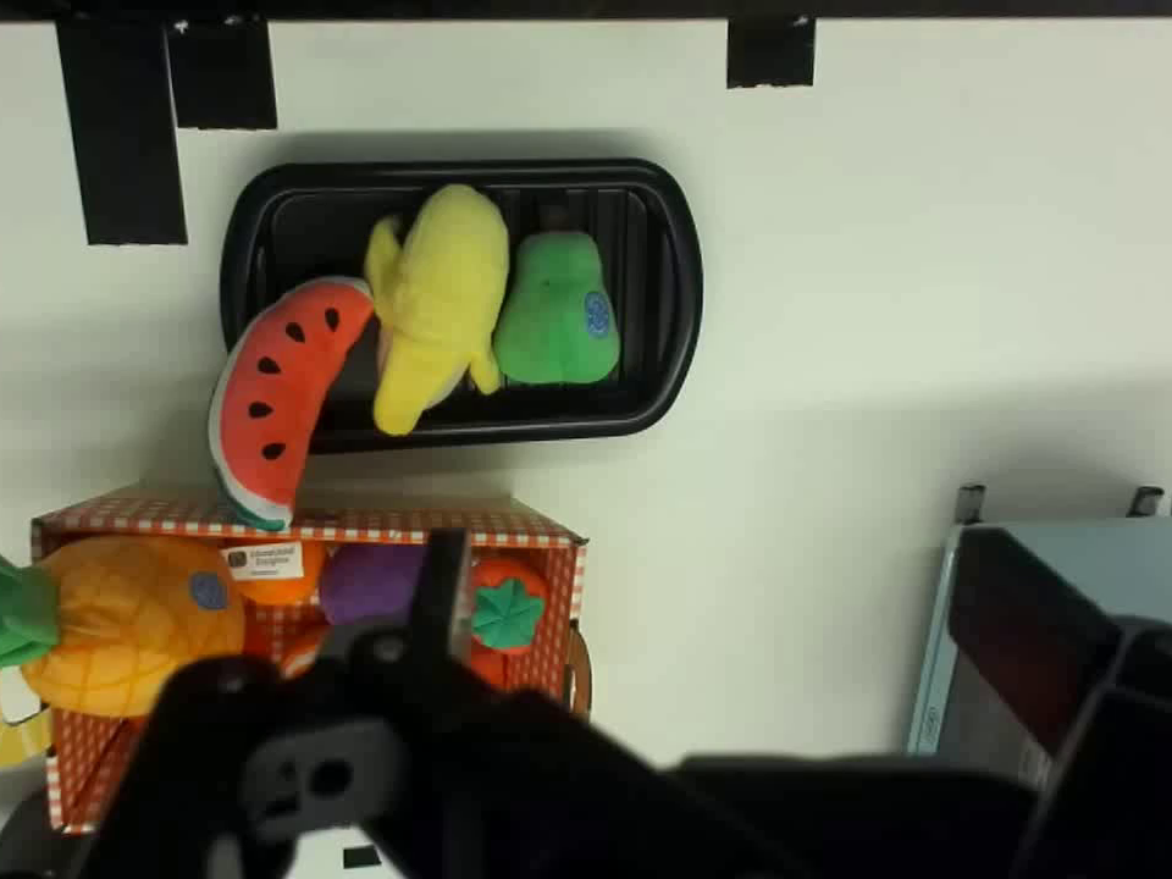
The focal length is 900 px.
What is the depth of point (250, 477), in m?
0.404
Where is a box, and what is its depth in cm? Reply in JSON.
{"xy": [173, 510], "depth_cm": 43.6}
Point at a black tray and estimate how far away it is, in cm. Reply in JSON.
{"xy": [310, 209], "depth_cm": 46.4}
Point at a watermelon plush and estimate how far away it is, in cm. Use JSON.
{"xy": [299, 337], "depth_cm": 42.7}
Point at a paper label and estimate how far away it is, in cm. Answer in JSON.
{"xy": [271, 559], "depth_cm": 47.1}
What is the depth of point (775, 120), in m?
0.488
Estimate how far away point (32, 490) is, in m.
0.501
